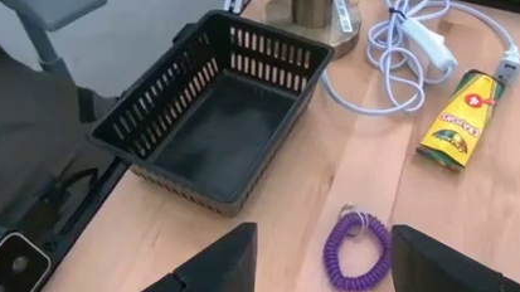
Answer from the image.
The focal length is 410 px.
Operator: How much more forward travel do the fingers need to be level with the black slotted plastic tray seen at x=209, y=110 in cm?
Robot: 24.7 centimeters
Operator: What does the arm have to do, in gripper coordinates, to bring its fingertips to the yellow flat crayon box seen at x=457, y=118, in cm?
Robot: right by 11.8 centimeters, then down by 2.1 centimeters, then forward by 22.1 centimeters
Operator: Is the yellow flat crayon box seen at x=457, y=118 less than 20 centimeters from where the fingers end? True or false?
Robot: false
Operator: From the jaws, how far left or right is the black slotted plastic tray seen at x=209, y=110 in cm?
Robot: left by 8.3 centimeters
